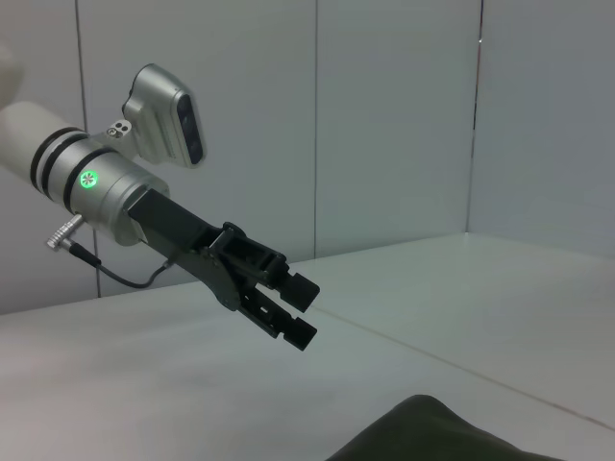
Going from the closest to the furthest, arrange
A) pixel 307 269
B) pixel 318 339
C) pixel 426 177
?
pixel 318 339 → pixel 307 269 → pixel 426 177

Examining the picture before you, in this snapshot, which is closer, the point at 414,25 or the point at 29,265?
the point at 29,265

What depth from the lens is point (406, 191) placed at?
1.171 metres

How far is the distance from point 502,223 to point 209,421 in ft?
2.946

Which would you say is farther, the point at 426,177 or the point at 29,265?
the point at 426,177

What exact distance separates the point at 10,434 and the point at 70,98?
47.6 cm

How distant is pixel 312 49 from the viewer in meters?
0.976

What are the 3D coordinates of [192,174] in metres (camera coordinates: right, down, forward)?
(-0.188, -0.090, 0.906)

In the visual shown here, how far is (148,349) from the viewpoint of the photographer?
2.116ft

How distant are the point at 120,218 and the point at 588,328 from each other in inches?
21.95

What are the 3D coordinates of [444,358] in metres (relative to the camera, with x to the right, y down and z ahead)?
(0.139, 0.135, 0.622)

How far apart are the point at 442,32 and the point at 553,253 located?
470mm

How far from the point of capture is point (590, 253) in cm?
108.9

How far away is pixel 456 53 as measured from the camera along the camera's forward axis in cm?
115.1

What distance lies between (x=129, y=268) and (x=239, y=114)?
295 millimetres

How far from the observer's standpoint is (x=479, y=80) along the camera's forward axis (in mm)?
1192

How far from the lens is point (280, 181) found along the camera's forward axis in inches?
39.33

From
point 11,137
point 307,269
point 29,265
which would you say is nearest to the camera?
point 11,137

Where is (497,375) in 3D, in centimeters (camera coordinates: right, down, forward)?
(18.2, 14.2, 58.0)

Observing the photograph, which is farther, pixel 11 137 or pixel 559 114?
pixel 559 114

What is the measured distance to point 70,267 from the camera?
2.744 feet

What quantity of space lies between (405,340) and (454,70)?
2.230ft

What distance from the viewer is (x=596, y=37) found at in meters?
1.008
